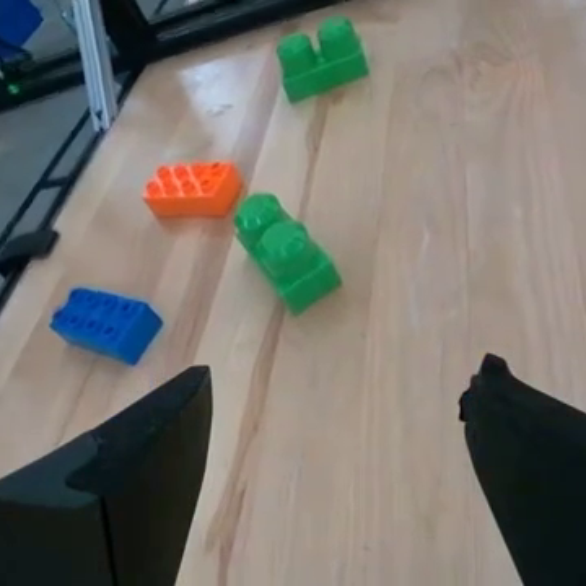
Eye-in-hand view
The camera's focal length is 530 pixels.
[request] Judging by the image, how wide do you think the orange block at pixel (191,189) is? Round it. Spell it out.
[reply] four centimetres
[request] I'm curious how long the orange block at pixel (191,189) is. Round it. Spell it out.
[reply] seven centimetres
[request] Does the blue block at pixel (108,323) measure wider than 1 centimetre across?
[reply] yes
